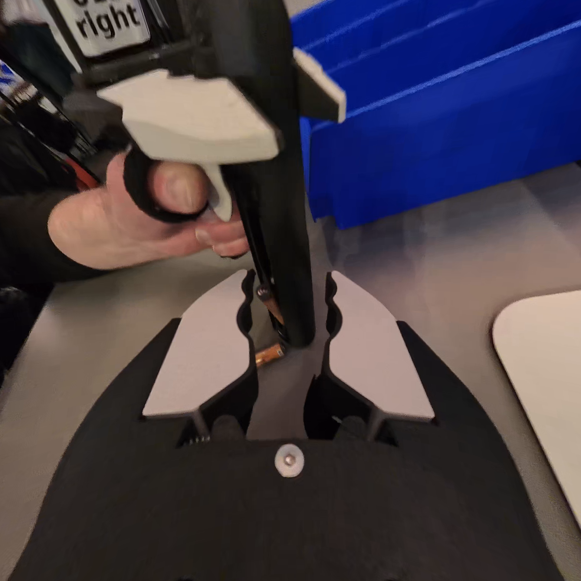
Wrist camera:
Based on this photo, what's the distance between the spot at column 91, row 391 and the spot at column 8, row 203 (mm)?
225 mm
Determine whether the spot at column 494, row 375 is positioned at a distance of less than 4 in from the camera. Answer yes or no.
No
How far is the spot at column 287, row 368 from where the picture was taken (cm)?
18.3 cm
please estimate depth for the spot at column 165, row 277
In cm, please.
27.4 cm
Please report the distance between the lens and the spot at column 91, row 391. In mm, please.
229 mm
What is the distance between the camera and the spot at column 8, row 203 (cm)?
26.3 cm
